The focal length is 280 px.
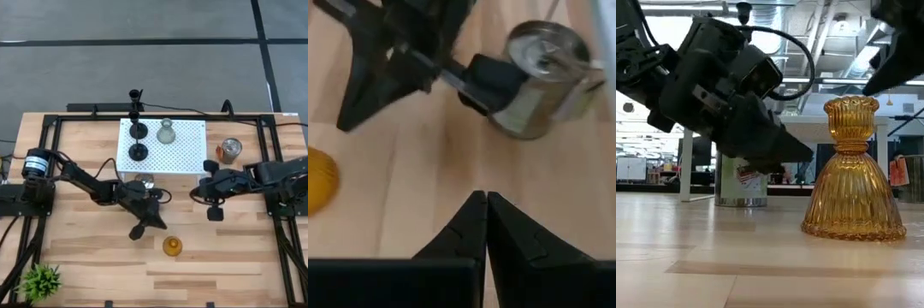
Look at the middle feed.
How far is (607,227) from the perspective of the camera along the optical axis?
0.261 meters

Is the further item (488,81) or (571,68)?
(571,68)

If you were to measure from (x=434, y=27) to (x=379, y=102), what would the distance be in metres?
0.069

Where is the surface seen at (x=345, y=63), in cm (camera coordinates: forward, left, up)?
(32.2, 13.5, 10.4)

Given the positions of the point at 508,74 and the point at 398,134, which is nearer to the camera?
the point at 508,74

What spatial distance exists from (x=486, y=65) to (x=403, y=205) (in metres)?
0.138

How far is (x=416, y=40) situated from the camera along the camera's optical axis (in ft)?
0.627

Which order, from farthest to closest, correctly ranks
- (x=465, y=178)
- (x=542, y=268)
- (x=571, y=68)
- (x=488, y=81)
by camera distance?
(x=465, y=178) > (x=571, y=68) > (x=488, y=81) > (x=542, y=268)

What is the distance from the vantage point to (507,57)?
0.236 meters

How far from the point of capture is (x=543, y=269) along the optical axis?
0.050 m

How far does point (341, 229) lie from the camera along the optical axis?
23.3cm

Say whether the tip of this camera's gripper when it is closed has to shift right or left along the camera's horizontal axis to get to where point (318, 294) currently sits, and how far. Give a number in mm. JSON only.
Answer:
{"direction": "left", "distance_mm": 29}

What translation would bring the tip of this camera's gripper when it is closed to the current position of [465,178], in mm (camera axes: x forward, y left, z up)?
(160, 6, -4)

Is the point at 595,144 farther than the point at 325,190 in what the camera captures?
Yes

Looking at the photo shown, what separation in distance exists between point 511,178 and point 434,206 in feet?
0.265

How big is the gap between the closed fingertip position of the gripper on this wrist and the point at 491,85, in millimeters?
119

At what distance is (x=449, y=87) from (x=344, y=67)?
0.123 meters

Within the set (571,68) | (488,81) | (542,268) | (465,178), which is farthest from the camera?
(465,178)

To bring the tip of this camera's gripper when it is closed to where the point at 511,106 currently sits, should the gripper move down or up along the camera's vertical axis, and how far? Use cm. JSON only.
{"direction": "up", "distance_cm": 6.5}

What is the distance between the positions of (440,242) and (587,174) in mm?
259

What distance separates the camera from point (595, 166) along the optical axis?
0.961 feet

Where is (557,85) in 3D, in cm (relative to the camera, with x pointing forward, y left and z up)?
(23.0, -7.9, 5.7)

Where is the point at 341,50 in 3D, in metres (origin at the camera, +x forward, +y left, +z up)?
(0.332, 0.143, 0.124)

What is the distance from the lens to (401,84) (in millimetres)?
209

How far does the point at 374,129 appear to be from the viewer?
0.931ft

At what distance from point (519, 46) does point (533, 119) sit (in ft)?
0.224

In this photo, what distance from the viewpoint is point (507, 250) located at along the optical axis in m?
0.071
